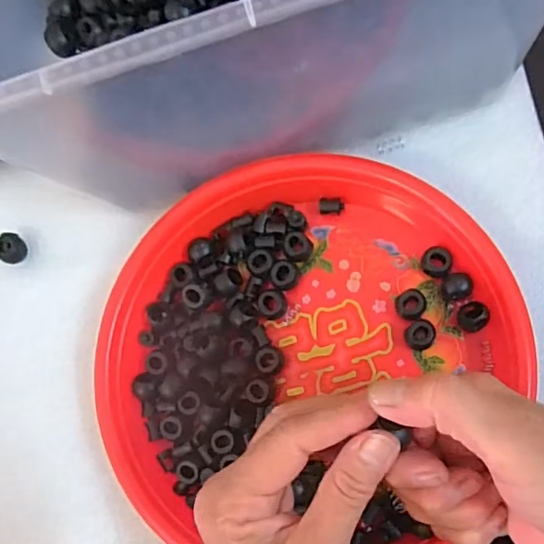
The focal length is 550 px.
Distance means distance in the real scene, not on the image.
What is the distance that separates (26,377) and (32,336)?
0.027 meters

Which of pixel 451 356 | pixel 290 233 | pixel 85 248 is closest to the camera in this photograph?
pixel 451 356

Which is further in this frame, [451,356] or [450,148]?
[450,148]

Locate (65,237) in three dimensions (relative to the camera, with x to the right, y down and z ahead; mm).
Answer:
(-127, -15, 383)

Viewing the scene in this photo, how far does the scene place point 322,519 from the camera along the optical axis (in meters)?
0.193

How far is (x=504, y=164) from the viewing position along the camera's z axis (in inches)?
12.69

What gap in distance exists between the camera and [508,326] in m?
0.277

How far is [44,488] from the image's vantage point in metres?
0.347

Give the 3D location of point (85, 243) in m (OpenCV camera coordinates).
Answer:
(-0.114, -0.012, 0.377)

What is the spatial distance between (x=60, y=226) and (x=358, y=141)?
0.197 metres

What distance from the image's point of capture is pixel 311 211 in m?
0.340

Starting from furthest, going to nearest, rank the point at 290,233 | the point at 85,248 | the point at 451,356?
the point at 85,248, the point at 290,233, the point at 451,356

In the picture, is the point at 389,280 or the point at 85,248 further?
the point at 85,248

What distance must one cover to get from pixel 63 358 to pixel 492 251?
0.268 metres

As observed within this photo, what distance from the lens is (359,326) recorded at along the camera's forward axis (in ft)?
1.037

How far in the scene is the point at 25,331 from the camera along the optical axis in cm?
37.0

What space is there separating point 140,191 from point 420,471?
0.802ft

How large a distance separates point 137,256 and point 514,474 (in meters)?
0.243

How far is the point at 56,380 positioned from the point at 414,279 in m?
0.231

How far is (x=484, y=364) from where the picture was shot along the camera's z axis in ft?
0.959

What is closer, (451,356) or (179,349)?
(451,356)

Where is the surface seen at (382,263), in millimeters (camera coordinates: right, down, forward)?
(68, -2, 321)

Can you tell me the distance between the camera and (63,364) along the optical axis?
360mm
